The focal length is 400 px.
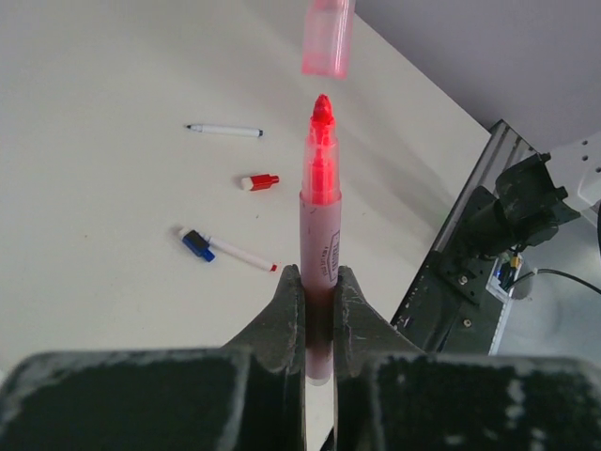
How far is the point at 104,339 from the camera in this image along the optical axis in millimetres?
331

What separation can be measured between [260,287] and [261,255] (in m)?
0.035

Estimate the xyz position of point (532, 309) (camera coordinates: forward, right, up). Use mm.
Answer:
(534, 321, -116)

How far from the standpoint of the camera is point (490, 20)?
65.1 centimetres

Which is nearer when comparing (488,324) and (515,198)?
(515,198)

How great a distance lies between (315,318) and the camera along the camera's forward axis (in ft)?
0.308

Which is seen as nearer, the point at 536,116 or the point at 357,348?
the point at 357,348

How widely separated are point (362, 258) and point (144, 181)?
24.8 centimetres

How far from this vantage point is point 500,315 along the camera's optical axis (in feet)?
1.644

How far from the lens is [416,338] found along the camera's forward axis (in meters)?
0.441

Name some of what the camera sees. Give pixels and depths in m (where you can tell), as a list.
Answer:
- red pen (319, 215): 0.102 m
- thin white pen (225, 130): 0.473 m
- see-through pink cap (328, 38)
- short red cap (259, 181): 0.448 m
- blue cap (196, 244): 0.386 m

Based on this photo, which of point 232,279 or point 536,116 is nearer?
point 232,279

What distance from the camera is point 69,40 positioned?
1.480ft

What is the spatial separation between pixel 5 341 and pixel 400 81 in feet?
2.032

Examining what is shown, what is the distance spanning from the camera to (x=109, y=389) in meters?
0.033

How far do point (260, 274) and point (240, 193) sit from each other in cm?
9.5

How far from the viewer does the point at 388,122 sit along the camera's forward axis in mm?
602

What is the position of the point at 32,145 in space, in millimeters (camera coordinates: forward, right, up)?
(383, -244, 73)
